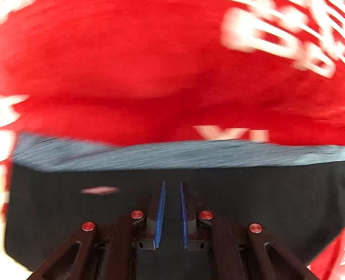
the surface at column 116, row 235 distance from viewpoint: 0.058 m
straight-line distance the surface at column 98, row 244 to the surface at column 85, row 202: 0.117 m
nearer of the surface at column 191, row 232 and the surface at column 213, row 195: the surface at column 191, row 232
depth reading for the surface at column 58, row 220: 0.139 m
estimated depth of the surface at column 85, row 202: 0.154 m
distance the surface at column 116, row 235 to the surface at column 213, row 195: 0.125 m
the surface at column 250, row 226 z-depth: 0.063 m
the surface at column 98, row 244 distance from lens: 0.059 m
